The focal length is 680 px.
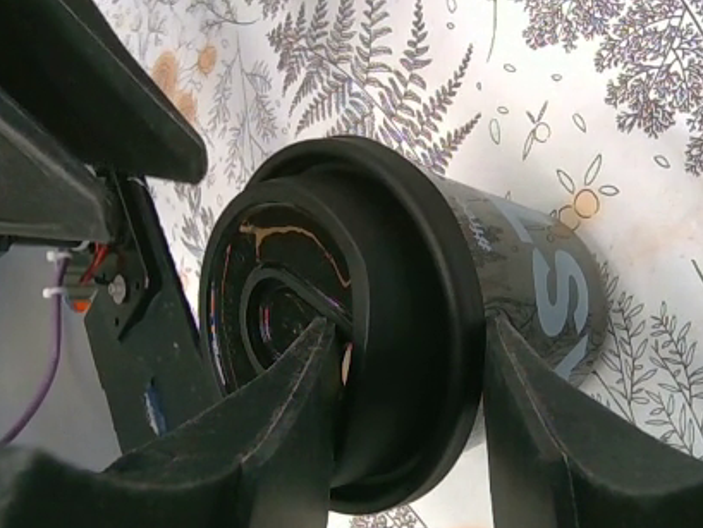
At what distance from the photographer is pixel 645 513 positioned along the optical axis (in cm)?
4.3

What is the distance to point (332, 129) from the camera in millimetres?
320

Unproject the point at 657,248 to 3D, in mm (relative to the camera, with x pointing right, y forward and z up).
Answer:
(94, 199, 5)

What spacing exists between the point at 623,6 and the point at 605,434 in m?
0.175

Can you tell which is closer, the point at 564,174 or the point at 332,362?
the point at 332,362

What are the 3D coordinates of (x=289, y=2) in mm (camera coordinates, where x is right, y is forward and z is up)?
(-32, 351, 135)

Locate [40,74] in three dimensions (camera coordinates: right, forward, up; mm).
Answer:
(-90, 205, 55)

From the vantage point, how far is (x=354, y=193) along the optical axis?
0.481 feet

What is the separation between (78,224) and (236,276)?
40 mm

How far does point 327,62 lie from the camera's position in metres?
0.325

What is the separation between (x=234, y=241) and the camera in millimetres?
171

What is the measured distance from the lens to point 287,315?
16.3 cm

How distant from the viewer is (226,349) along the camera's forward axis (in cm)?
17.9

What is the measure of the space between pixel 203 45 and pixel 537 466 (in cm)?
38.9

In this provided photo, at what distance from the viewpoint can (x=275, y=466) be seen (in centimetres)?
8.0

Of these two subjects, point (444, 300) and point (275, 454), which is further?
point (444, 300)

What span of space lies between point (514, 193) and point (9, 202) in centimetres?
15.8

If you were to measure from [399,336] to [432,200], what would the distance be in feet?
0.099

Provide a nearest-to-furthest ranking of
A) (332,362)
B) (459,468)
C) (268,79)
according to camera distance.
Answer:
(332,362) → (459,468) → (268,79)

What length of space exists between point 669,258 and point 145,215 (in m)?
0.357

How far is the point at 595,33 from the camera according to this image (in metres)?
0.217

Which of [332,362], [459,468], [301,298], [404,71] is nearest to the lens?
[332,362]

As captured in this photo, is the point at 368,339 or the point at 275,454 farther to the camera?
the point at 368,339
